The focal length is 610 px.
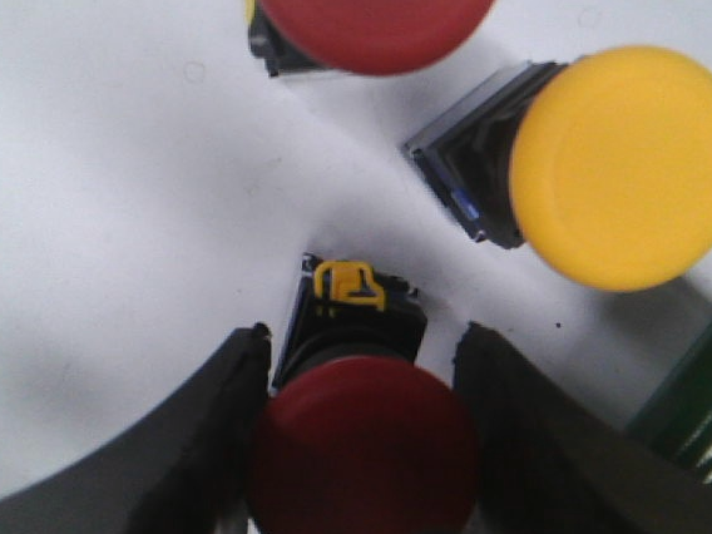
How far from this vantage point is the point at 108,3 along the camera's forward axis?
149mm

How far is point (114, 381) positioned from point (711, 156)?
0.150 metres

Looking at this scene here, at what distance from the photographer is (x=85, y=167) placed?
0.157 meters

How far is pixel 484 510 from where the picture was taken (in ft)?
0.352

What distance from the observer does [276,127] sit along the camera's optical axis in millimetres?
160

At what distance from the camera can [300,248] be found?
6.64 inches

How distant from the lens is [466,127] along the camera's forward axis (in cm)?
13.4

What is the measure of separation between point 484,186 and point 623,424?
0.106 metres

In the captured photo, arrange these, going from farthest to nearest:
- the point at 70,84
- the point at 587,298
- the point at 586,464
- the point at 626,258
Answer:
the point at 587,298
the point at 70,84
the point at 626,258
the point at 586,464

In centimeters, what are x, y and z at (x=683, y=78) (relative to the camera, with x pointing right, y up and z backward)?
(5.0, 2.9, -9.2)

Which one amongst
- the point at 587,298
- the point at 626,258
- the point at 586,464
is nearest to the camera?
the point at 586,464

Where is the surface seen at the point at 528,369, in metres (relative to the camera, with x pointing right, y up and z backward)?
(0.030, -0.018, -0.107)

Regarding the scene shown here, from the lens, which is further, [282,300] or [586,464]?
[282,300]

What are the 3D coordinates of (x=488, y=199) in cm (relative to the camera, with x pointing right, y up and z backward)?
(2.8, 1.4, -13.1)

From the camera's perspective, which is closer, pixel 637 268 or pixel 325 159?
pixel 637 268

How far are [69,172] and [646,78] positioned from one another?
13.4 cm

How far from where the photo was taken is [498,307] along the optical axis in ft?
0.589

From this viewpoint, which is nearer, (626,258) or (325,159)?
(626,258)

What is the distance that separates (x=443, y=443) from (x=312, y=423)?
21 millimetres

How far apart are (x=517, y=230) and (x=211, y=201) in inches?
3.14

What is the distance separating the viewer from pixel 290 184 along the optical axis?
164mm

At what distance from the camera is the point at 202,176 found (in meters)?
0.161

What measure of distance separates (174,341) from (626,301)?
0.428 ft
